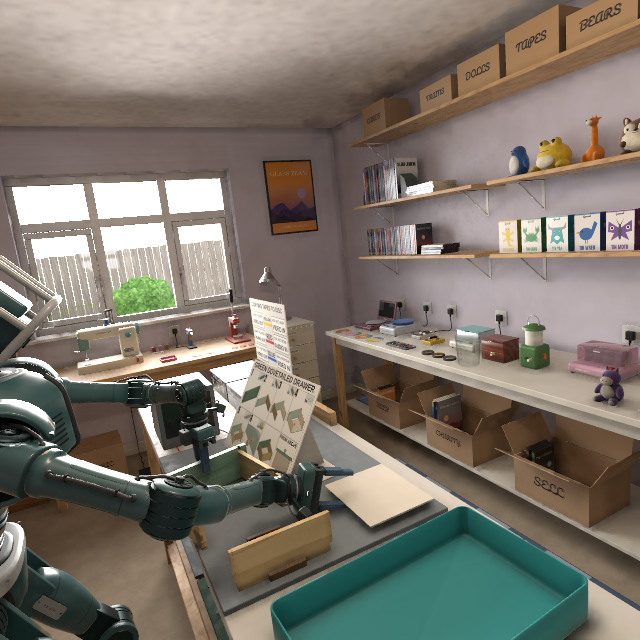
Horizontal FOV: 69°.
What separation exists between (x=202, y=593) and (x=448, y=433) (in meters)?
1.572

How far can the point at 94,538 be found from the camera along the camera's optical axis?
2.498m

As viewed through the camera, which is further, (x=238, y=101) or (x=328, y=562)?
(x=238, y=101)

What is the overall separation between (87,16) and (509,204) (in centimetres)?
209.9

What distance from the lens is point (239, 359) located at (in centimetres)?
320.8

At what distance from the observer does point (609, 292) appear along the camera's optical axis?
2109 mm

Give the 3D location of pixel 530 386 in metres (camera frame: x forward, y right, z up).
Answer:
(1.925, 0.873, -0.276)

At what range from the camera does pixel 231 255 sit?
3.806 m

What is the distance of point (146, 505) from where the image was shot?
0.741 metres

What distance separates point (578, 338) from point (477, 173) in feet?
3.503

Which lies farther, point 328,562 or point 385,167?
point 385,167

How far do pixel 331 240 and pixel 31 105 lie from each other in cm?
231.9

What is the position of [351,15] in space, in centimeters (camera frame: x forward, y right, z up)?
(194.0, 13.2, 127.2)

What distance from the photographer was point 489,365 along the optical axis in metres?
2.255

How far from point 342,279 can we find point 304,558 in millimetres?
3345

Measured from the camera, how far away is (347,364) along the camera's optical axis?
429.6 centimetres

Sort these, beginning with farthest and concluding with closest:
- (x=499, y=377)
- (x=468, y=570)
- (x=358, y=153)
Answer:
(x=358, y=153) > (x=499, y=377) > (x=468, y=570)

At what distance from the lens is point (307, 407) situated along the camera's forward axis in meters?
1.239

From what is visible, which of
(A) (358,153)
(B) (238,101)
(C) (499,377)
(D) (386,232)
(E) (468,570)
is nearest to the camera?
(E) (468,570)

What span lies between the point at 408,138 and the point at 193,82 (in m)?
1.417

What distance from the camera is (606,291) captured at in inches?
83.49

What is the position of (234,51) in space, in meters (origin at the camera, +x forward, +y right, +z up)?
(2.174, -0.400, 1.257)

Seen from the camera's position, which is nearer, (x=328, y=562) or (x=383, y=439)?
(x=328, y=562)
